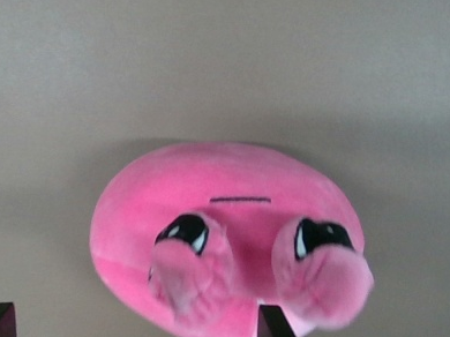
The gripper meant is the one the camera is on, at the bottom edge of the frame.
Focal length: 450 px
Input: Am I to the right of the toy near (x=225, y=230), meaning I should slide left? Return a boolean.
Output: false
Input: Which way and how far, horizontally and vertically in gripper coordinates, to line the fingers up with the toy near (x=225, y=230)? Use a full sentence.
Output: It's 0.043 meters right and 0.021 meters up in the gripper's frame.
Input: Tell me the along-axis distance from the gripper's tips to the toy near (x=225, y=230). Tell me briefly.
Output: 0.073 meters.
